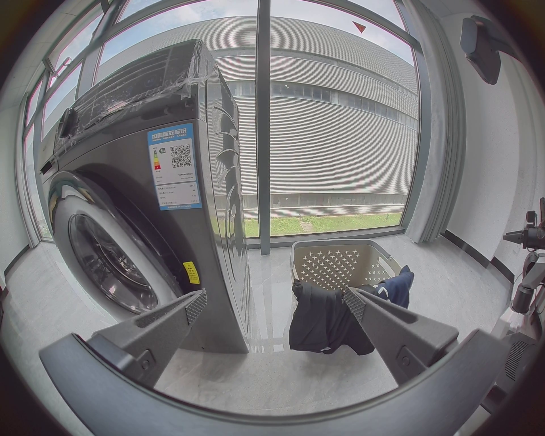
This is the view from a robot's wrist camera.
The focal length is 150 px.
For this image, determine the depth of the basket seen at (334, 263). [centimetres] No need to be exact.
60

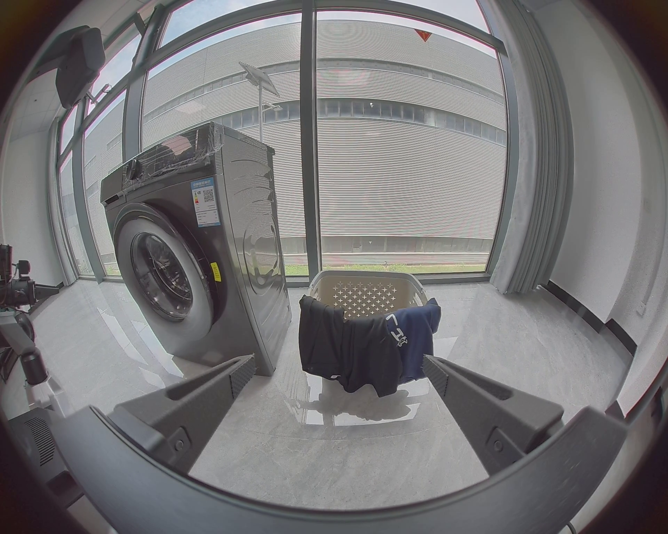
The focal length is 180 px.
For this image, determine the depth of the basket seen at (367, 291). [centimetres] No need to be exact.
73

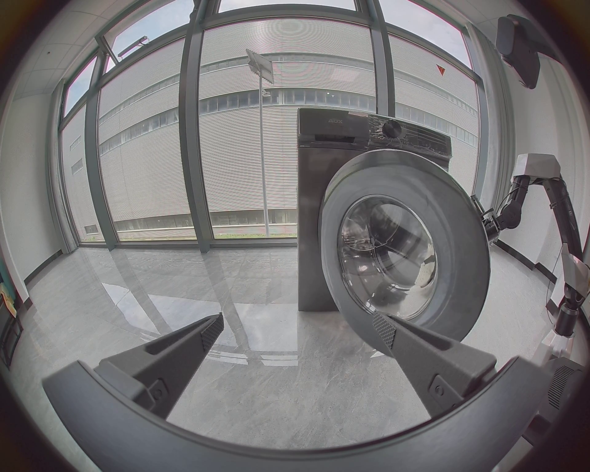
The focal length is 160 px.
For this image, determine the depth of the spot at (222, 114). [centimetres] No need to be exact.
97

